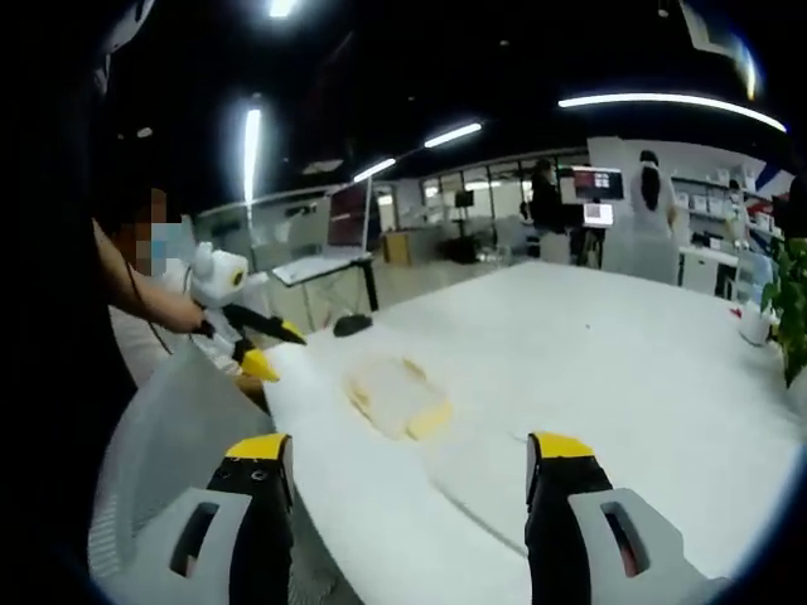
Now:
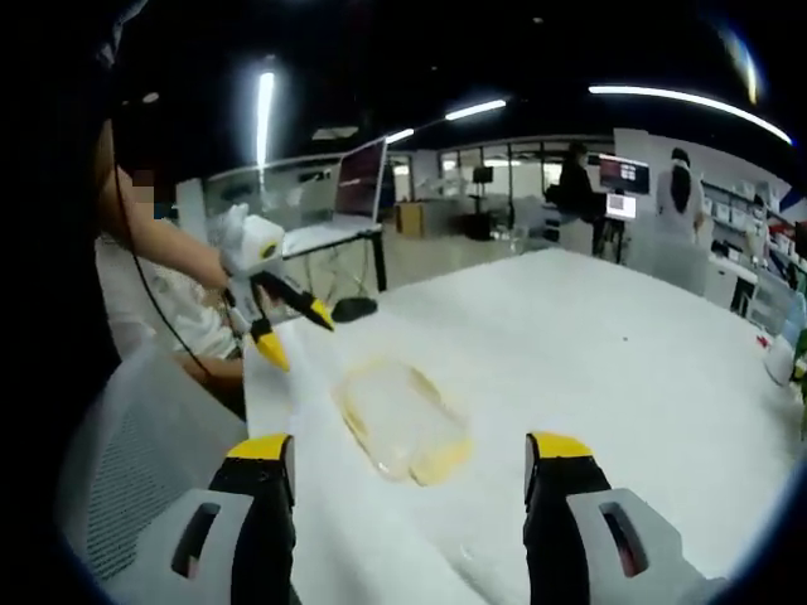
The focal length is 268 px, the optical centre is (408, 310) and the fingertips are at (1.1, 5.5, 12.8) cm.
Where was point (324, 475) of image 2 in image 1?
[339, 457]
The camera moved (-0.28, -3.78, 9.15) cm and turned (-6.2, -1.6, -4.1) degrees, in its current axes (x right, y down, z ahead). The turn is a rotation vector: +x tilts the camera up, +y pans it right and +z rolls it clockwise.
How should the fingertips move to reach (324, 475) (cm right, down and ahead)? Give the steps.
In image 1: (339, 457)
Lens distortion: too large to triangulate
Depth: about 22.2 cm
Right of the camera: about -8.4 cm
Down from the camera: about 16.6 cm
Offset = (right, down, depth) - fingertips = (-8.4, 16.6, 22.2) - (1.1, 5.5, 12.8) = (-9.5, 11.1, 9.4) cm
Between the fingers? no
